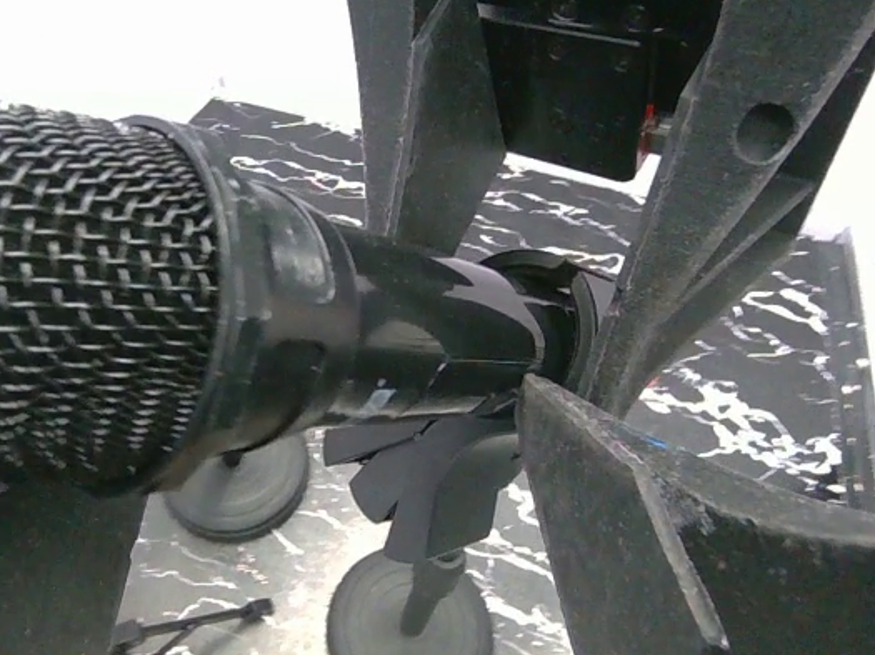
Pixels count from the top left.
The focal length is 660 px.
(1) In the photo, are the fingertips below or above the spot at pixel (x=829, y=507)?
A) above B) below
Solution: A
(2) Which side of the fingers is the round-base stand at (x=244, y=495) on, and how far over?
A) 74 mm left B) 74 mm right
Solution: A
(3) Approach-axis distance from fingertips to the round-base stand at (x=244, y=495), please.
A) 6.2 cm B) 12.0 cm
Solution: B
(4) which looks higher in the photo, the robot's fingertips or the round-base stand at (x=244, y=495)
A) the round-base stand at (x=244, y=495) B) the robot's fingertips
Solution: B
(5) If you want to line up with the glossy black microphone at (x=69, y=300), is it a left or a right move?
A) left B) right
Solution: A
